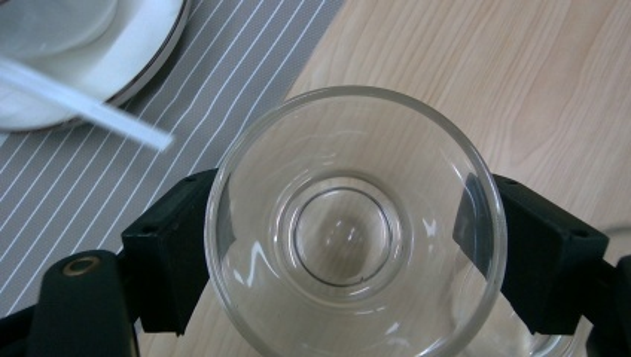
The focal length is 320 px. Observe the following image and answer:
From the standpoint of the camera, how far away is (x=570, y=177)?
0.589 feet

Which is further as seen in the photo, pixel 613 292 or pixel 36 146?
pixel 36 146

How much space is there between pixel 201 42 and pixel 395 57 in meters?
0.128

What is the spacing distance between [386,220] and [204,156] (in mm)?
121

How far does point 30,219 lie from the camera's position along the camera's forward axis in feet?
0.665

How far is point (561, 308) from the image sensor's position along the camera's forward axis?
70 mm

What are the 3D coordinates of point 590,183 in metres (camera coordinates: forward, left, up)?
(0.178, -0.152, -0.003)

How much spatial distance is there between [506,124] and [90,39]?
255mm

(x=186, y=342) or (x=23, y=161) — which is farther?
(x=23, y=161)

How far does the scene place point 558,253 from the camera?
6.7 centimetres

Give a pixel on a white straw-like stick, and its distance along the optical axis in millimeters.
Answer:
(82,112), 170 millimeters

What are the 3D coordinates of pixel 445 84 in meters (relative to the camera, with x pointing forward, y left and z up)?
(0.197, -0.079, 0.058)

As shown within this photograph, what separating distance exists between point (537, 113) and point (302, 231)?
155 millimetres

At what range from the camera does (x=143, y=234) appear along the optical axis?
6.6cm

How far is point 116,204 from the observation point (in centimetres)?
20.0

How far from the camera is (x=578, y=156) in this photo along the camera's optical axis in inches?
7.14

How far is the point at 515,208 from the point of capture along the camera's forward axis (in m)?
0.080

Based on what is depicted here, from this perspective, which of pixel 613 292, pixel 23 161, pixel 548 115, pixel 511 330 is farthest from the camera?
pixel 23 161
